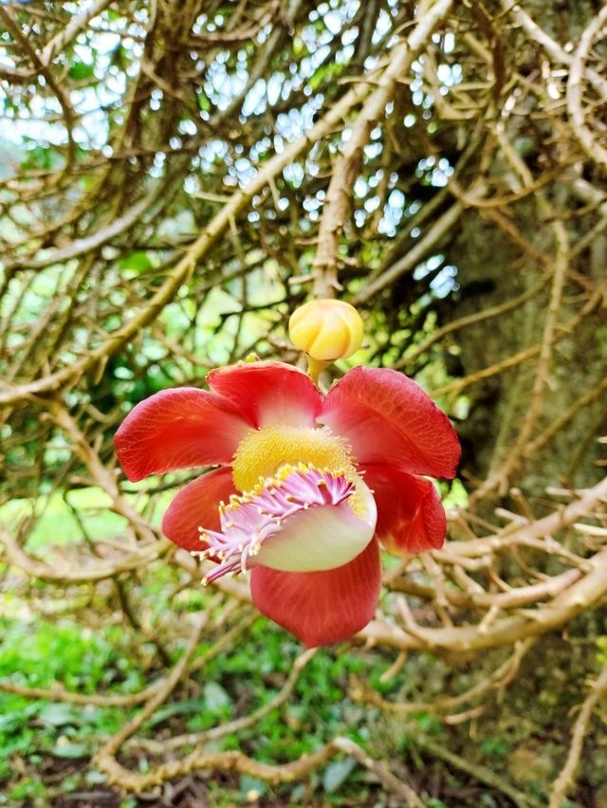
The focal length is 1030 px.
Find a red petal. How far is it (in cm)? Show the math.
Pixel: (392, 422)
Edge pixels: (333, 388), (456, 462)
Apparent size = √((456 - 333)² + (462 - 388)²) = 144 px
True size ≈ 3.7 cm
Distance = focal length · true size / apparent size = 1030 · 3.7 / 144 = 26.5 cm
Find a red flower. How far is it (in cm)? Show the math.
Pixel: (298, 484)
Edge pixels: (116, 435), (443, 523)
Apparent size = √((443 - 116)² + (523 - 435)²) = 339 px
True size ≈ 9.1 cm
Distance = focal length · true size / apparent size = 1030 · 9.1 / 339 = 27.6 cm
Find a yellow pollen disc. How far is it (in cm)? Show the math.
Pixel: (287, 452)
Edge pixels: (232, 461), (347, 447)
Apparent size = √((347 - 232)² + (461 - 447)²) = 116 px
True size ≈ 3.1 cm
Distance = focal length · true size / apparent size = 1030 · 3.1 / 116 = 27.5 cm
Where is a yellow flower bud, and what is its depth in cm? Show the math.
Pixel: (326, 329)
Edge pixels: (288, 325), (363, 333)
Apparent size = √((363 - 288)² + (333 - 325)²) = 75 px
True size ≈ 1.9 cm
Distance = focal length · true size / apparent size = 1030 · 1.9 / 75 = 26.1 cm
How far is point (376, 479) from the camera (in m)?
0.292
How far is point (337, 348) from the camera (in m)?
0.265
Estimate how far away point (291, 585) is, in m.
0.288
